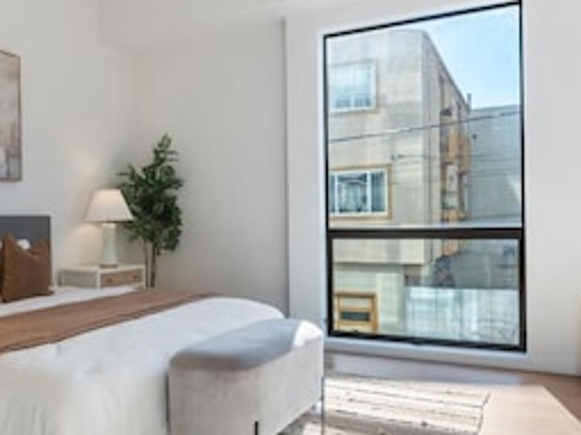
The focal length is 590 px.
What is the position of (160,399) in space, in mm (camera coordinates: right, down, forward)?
(-515, 697, 2209)

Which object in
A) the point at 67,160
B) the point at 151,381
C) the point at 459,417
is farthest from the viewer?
the point at 67,160

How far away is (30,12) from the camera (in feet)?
14.5

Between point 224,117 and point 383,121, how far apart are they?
140 centimetres

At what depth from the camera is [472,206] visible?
467cm

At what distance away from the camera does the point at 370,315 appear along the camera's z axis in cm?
500

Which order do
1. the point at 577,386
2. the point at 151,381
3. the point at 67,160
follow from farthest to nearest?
the point at 67,160 → the point at 577,386 → the point at 151,381

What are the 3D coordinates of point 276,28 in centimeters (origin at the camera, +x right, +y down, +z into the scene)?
(-17, -163, 509)

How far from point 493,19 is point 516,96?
0.61 meters

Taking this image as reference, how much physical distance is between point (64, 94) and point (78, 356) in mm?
3293

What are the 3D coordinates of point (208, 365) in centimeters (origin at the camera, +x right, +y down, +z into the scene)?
(-32, 55, 218)

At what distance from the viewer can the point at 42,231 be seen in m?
4.44

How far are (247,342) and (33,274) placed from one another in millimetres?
1756

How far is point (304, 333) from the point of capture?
9.14 feet

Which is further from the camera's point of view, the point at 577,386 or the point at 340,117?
the point at 340,117

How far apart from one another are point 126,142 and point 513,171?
132 inches

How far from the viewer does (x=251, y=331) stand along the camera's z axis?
2720mm

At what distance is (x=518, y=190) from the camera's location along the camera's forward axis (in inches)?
178

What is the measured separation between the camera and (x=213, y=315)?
9.90 ft

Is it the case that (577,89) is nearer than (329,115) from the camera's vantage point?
Yes

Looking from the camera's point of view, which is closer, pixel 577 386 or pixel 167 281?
pixel 577 386

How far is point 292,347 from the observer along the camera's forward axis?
2552 mm

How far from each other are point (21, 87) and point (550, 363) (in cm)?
433
